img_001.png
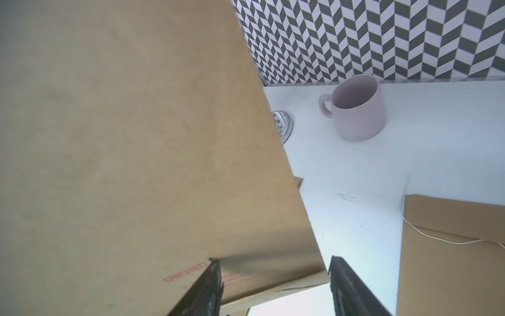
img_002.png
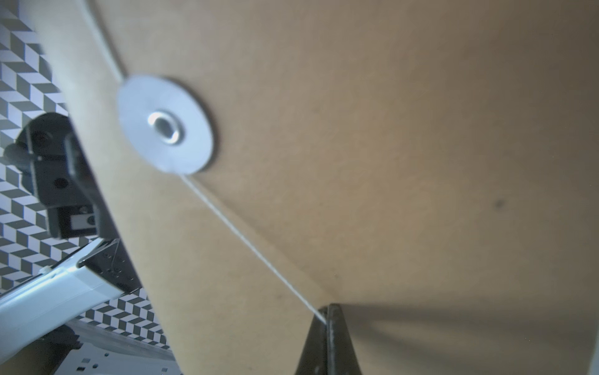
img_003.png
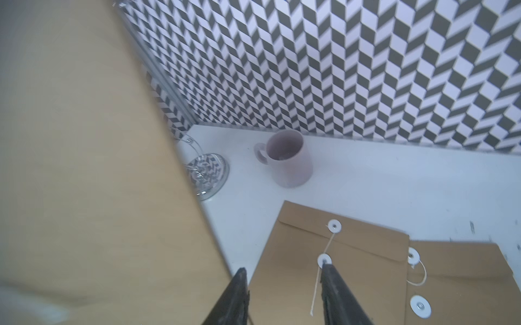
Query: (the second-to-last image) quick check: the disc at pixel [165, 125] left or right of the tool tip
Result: left
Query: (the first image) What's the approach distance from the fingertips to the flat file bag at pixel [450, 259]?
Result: 9.2cm
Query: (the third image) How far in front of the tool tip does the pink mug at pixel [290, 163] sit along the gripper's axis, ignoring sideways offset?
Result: 27.9cm
